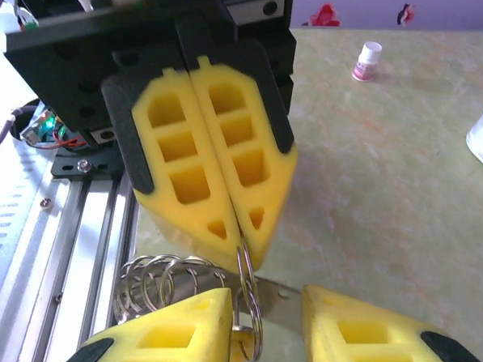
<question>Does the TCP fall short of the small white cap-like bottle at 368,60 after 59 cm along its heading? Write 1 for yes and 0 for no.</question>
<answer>0</answer>
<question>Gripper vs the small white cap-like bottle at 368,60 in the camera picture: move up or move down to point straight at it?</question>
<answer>up</answer>
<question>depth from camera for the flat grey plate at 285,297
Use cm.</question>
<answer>27.1 cm</answer>
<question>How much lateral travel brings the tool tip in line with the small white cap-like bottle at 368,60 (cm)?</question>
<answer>right by 15.2 cm</answer>
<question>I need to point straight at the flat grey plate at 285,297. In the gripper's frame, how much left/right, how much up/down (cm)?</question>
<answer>right by 1.9 cm, down by 13.5 cm</answer>
